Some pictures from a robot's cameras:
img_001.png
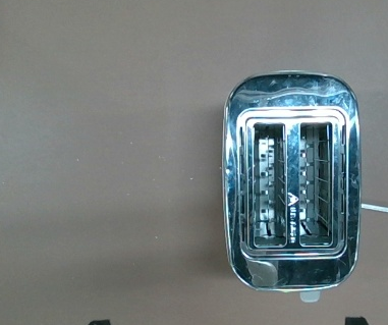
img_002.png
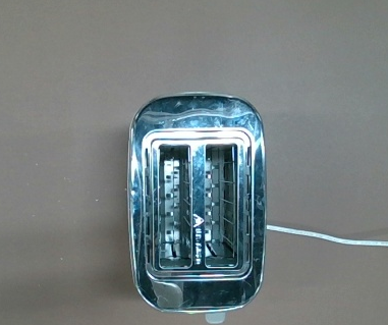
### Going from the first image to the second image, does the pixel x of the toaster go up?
No

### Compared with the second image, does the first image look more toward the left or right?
Left

